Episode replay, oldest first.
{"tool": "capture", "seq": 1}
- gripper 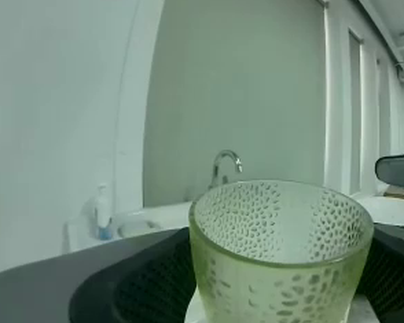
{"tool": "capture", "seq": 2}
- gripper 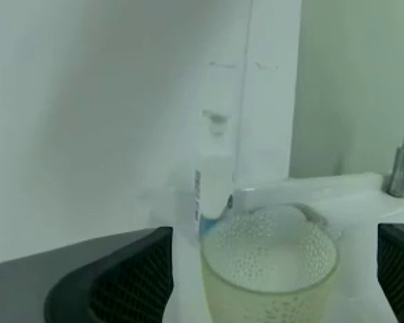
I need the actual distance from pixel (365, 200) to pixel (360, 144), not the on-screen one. ~0.24 m
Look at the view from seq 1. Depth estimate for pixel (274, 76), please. 1.20 m, roughly.
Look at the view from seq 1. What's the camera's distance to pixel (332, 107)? The camera is 1.53 m from pixel (332, 107).
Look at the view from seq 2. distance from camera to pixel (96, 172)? Around 0.34 m.
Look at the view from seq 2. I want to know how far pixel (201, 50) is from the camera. The depth is 0.30 m.
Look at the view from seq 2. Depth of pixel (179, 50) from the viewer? Somewhere near 0.30 m.
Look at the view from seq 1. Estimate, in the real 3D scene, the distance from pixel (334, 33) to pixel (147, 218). About 2.08 m.
